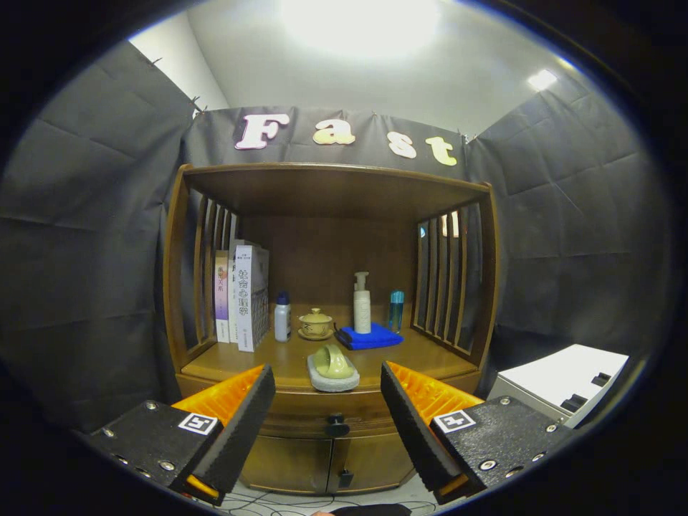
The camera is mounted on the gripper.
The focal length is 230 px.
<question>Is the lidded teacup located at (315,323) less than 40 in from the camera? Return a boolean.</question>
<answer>True</answer>
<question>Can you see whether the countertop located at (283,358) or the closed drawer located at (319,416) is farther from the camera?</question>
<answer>The countertop.</answer>
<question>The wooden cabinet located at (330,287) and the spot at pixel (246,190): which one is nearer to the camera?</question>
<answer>The spot at pixel (246,190).</answer>
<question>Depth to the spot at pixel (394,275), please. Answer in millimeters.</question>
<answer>696 mm.</answer>
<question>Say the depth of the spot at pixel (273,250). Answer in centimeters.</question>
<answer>65.2 cm.</answer>
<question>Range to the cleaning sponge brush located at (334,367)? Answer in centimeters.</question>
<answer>31.9 cm.</answer>
